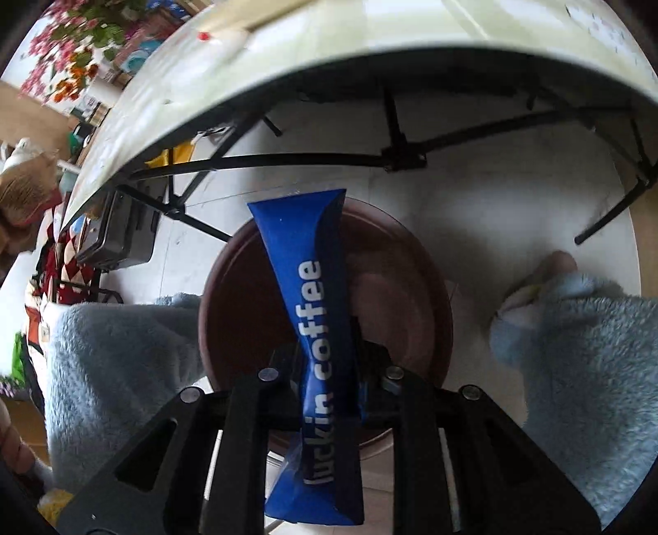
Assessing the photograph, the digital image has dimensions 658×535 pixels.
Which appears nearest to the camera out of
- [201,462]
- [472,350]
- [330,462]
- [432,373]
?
[201,462]

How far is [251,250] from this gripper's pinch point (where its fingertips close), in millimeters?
184

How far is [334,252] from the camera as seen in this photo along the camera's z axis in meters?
0.084

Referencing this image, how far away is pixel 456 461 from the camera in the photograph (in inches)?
1.94

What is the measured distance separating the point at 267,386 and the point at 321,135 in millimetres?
739

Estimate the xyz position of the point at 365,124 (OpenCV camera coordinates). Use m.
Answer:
(0.101, -0.392, 0.631)

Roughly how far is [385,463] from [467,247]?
53.2cm

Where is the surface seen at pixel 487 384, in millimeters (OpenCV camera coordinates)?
(328, 250, 406)

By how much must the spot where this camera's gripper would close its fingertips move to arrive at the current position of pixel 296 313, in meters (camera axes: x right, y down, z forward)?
(-0.011, -0.021, -0.052)

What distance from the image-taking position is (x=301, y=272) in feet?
0.256

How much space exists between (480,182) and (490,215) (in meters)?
0.083

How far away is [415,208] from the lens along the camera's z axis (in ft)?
1.791

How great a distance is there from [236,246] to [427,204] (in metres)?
0.438

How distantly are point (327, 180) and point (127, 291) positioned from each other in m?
1.149

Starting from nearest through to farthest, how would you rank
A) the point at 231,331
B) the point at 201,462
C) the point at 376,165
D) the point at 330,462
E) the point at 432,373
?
the point at 201,462
the point at 330,462
the point at 432,373
the point at 376,165
the point at 231,331

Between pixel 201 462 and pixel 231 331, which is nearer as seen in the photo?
pixel 201 462

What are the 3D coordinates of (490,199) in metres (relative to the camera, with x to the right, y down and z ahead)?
(0.366, -0.146, 0.479)

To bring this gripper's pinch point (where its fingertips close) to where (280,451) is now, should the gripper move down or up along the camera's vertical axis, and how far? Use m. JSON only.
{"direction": "down", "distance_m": 0.149}

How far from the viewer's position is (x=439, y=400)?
2.71 inches

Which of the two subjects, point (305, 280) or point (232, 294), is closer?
point (305, 280)

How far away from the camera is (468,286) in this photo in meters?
0.467

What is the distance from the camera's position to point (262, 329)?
349 mm

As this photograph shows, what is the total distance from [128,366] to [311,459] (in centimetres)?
28.3

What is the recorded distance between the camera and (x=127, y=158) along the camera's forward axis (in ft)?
0.416

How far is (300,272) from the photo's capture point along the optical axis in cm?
7.8

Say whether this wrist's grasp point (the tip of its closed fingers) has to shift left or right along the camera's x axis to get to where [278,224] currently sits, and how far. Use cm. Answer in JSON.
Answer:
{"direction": "left", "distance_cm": 1.8}

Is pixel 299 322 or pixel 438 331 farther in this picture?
pixel 438 331
